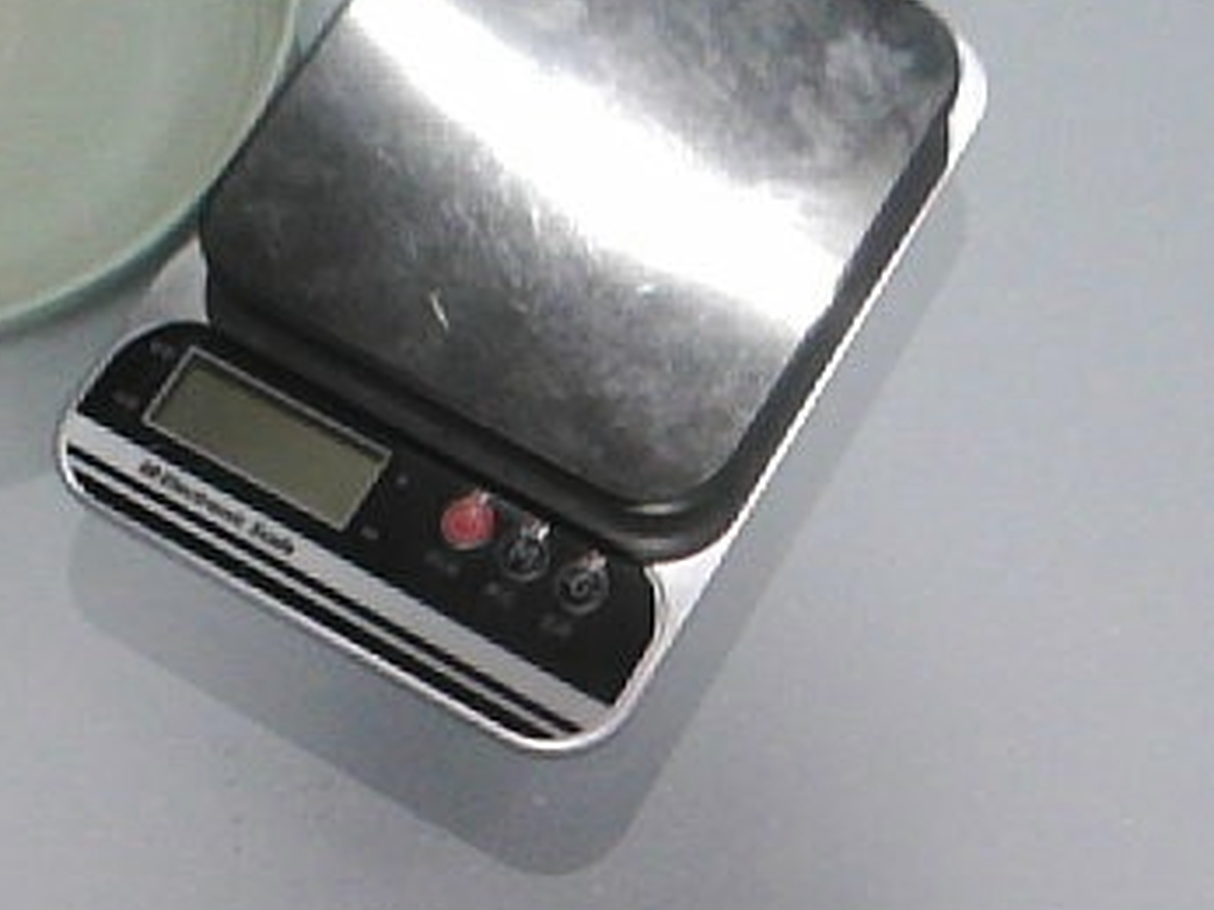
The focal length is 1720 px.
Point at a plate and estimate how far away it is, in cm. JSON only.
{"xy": [117, 47], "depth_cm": 44.1}
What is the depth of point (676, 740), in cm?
38.3
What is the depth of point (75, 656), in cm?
39.5
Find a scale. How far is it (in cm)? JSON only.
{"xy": [481, 355], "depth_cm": 37.5}
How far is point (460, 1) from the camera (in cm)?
40.5
